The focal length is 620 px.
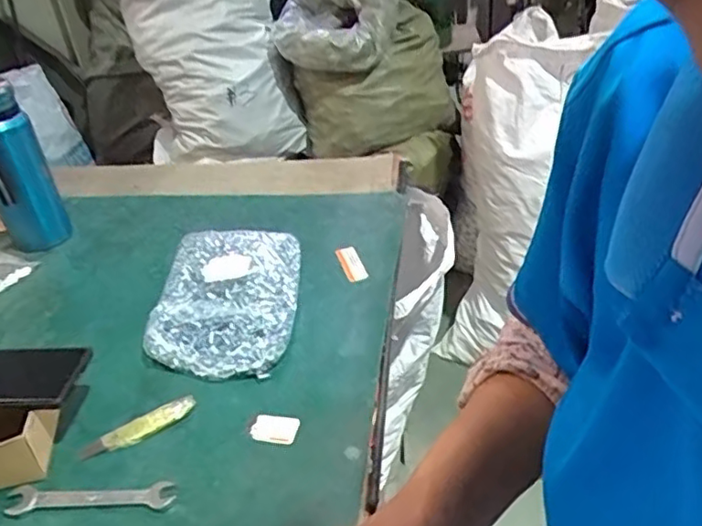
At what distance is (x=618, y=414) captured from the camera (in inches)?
9.58

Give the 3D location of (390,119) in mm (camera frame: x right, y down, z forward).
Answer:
(95, -345, 1496)

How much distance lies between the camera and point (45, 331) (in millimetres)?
716

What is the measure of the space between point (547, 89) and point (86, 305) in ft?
2.679

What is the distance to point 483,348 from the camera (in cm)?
166.6

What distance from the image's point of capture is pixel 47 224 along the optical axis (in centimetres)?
87.8

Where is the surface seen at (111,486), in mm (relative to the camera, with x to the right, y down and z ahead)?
(-201, 187, 524)

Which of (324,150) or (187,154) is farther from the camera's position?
(187,154)

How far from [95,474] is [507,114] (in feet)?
3.025

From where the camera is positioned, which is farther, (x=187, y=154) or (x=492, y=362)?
(x=187, y=154)

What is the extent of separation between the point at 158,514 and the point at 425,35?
111.1 centimetres

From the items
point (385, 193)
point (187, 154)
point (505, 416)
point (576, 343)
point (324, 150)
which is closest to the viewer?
point (576, 343)

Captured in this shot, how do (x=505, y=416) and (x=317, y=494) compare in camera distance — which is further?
(x=317, y=494)

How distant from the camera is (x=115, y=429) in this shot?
0.576 metres

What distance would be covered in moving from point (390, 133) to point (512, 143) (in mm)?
420

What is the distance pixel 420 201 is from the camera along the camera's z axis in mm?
984

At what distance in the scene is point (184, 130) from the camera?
1.750 m

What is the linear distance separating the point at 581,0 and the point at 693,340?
147.1 centimetres

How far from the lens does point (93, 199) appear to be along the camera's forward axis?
1009 mm

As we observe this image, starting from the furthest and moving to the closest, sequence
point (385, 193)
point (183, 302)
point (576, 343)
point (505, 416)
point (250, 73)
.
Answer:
point (250, 73)
point (385, 193)
point (183, 302)
point (505, 416)
point (576, 343)

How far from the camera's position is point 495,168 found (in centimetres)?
126.8

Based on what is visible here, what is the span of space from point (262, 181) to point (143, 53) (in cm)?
37.7

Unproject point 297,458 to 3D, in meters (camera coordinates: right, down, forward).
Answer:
(-0.047, 0.174, 0.553)
